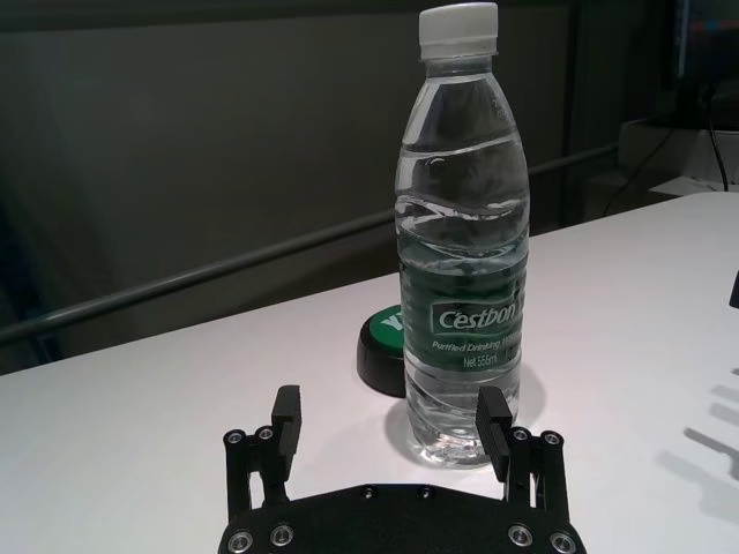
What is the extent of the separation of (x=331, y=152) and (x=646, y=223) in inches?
23.23

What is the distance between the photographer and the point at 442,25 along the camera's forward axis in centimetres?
18.3

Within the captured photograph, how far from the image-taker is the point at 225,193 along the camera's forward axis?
859mm

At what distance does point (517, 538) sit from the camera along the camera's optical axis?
0.095 m

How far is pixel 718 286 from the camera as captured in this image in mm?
422

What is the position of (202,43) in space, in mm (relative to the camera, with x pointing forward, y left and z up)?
(750, 273, 390)

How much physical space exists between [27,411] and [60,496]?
11.9cm

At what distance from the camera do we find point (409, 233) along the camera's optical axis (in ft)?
0.719

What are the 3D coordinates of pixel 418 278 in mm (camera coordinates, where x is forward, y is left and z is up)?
(225, -26, -1)

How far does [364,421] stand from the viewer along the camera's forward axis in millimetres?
308

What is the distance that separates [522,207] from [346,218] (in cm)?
82.5

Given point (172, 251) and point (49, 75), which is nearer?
point (49, 75)

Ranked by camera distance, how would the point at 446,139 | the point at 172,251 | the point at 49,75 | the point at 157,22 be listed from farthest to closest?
the point at 172,251 → the point at 49,75 → the point at 157,22 → the point at 446,139

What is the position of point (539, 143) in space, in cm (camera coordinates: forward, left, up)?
(127.2, -49.1, 37.5)

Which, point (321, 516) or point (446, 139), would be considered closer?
point (321, 516)

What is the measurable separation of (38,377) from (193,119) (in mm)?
530

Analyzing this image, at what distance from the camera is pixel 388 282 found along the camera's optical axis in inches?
19.87

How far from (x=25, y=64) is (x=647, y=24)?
149.6 centimetres

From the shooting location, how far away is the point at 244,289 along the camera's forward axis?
0.969 meters

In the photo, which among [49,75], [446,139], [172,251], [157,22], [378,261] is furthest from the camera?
[378,261]

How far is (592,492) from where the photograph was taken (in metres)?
0.239

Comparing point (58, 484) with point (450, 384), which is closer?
point (450, 384)

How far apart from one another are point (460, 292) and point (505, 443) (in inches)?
3.46
